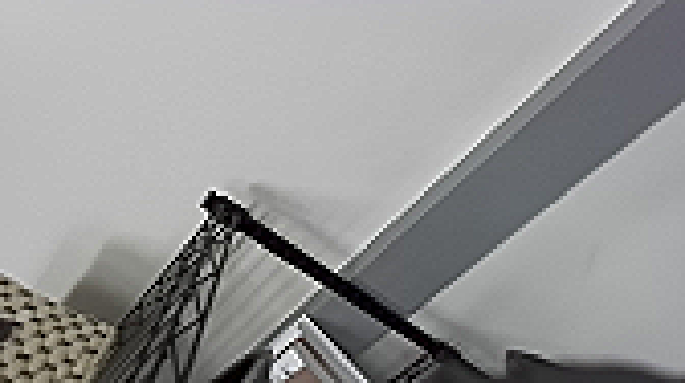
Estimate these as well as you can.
The spot at pixel x=116, y=71 lies at roughly 42 centimetres from the camera.
Seen from the camera, the spot at pixel x=650, y=173 lies at a depth of 50 centimetres.
Looking through the camera, the spot at pixel x=250, y=270 is about 57 centimetres away.
Between the spot at pixel x=650, y=173 and the spot at pixel x=250, y=270, the distance is 60 centimetres.
The spot at pixel x=581, y=299 lies at a distance from the spot at pixel x=328, y=254 of about 43 centimetres.
